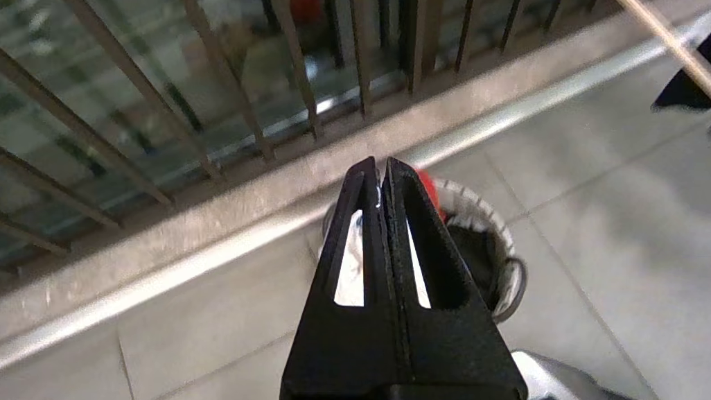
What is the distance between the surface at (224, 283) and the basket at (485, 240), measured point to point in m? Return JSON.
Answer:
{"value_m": 0.75}
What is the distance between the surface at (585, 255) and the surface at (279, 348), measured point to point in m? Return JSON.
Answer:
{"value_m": 0.90}
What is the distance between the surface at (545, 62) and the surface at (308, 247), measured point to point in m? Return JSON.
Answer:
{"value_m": 0.83}
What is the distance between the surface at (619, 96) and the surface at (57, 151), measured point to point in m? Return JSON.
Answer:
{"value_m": 1.55}
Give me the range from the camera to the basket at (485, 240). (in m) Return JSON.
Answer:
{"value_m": 1.03}
